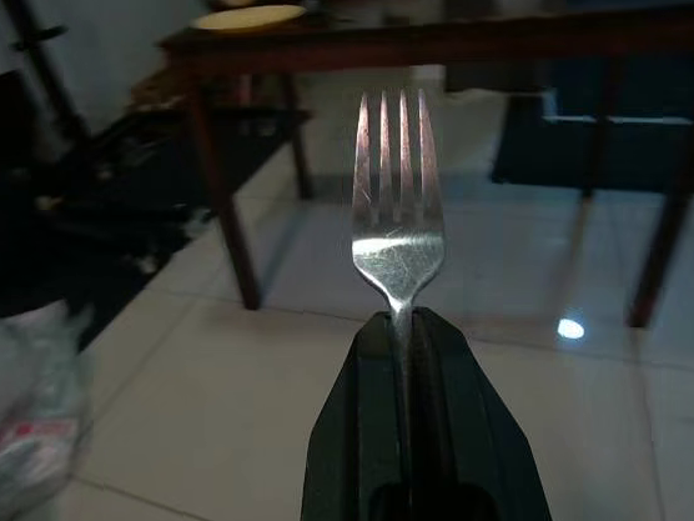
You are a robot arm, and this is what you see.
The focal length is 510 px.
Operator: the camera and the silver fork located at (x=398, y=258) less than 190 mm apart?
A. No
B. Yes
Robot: B.
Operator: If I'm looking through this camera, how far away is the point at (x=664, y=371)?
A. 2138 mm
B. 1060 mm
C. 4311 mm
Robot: B.
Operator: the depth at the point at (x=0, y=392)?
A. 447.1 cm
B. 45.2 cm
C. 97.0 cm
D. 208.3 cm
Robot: C.
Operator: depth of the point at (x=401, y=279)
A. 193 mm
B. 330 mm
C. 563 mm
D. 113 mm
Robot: D.
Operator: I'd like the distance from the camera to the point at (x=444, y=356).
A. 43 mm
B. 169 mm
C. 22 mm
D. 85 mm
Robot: D.
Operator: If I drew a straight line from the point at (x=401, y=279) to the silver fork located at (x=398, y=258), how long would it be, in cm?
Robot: 0.6 cm
